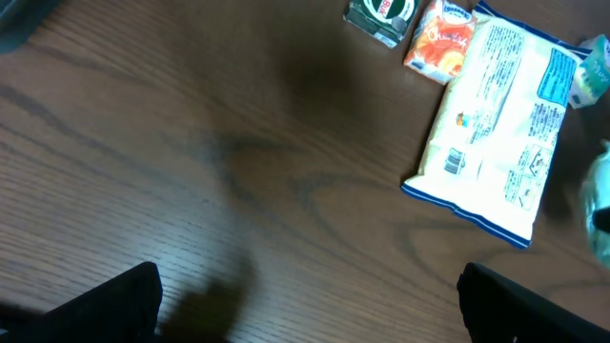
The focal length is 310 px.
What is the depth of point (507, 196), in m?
0.292
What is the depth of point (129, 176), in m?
0.261
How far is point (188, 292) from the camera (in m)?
0.266
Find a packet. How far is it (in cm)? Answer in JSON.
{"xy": [443, 32], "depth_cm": 30.4}
